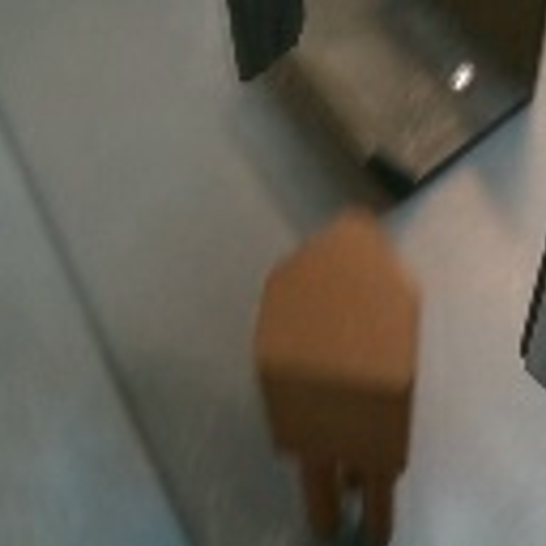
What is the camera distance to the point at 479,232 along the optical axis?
0.291 m

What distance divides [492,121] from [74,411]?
0.208 metres

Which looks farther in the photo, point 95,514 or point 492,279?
point 492,279

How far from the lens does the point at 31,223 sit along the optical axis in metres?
0.307

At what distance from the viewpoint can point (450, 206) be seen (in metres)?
0.299

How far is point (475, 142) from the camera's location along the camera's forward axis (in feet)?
1.026

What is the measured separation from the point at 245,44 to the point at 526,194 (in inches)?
7.66

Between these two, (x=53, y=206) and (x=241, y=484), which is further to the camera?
(x=53, y=206)

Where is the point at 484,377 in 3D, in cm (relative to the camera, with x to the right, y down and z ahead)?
(8.5, 3.2, 25.9)

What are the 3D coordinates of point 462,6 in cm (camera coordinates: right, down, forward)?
(9.8, -10.3, 33.6)

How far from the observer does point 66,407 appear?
24.7 centimetres

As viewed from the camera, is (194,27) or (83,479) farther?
(194,27)

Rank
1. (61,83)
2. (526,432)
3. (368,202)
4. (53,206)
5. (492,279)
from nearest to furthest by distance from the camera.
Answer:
(526,432)
(492,279)
(368,202)
(53,206)
(61,83)

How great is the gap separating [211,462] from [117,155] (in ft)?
0.451

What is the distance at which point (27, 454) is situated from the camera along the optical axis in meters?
0.224

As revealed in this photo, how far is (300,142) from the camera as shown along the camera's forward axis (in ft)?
1.079

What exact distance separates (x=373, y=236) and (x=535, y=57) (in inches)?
7.13

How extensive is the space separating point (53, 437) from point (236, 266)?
0.098 metres

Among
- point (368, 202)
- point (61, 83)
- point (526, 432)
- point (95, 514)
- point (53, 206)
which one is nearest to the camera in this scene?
point (95, 514)

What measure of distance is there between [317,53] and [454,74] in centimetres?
7.1

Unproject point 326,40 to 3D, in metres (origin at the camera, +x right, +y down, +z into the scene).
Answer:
(0.029, -0.091, 0.350)

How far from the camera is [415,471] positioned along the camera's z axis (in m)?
0.246

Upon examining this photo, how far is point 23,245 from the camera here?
29.4cm
